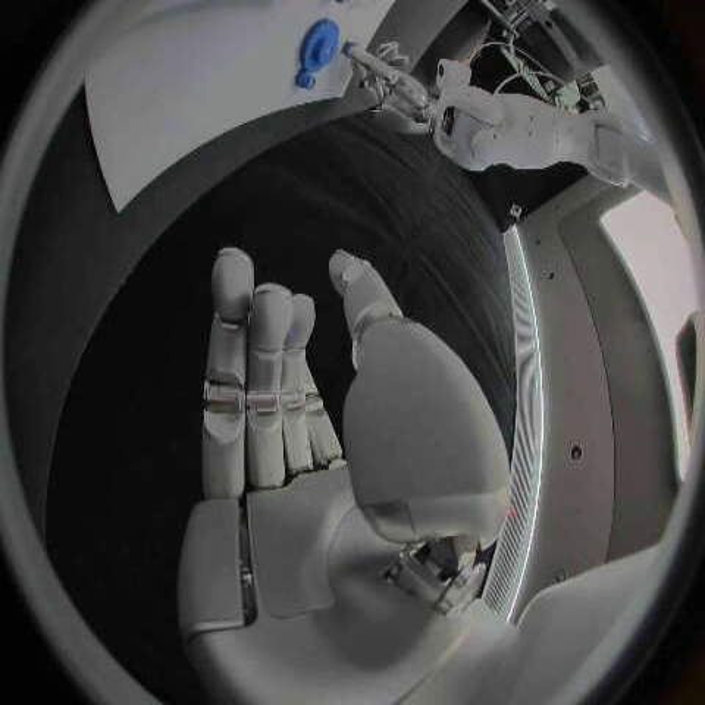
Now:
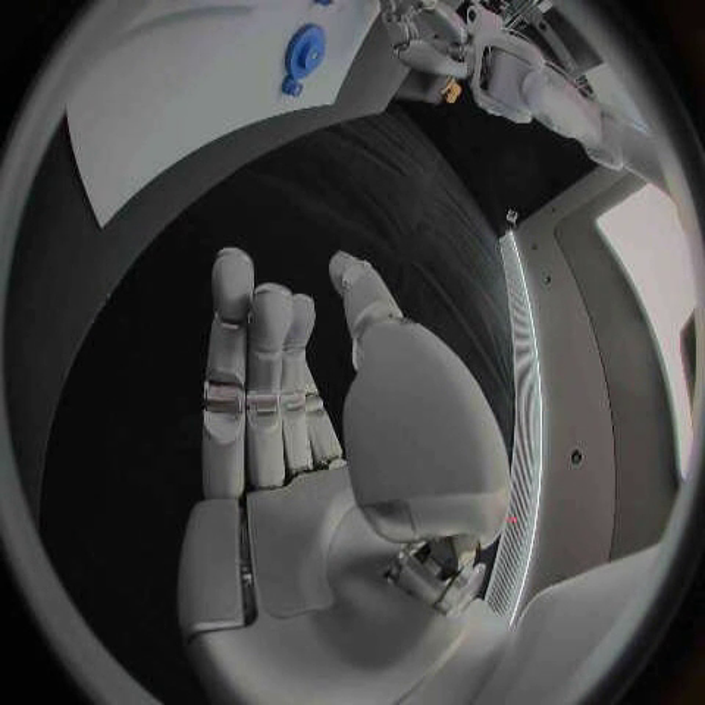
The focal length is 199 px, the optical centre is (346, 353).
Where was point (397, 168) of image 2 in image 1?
[401, 161]
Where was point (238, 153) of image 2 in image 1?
[254, 142]
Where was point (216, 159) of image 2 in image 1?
[233, 147]
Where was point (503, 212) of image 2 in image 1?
[506, 206]
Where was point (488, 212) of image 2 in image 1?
[492, 206]
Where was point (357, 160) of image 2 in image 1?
[362, 153]
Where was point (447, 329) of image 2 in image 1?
[450, 322]
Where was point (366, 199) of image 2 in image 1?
[371, 191]
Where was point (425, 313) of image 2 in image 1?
[427, 307]
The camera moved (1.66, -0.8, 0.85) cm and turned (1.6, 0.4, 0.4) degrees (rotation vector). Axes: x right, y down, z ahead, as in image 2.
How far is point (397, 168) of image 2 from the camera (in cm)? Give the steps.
Match in image 1: (401, 161)
Lens distortion: too large to triangulate
Depth: about 121.6 cm
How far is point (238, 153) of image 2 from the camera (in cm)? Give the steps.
Match in image 1: (254, 142)
Lens distortion: too large to triangulate
Depth: about 19.1 cm
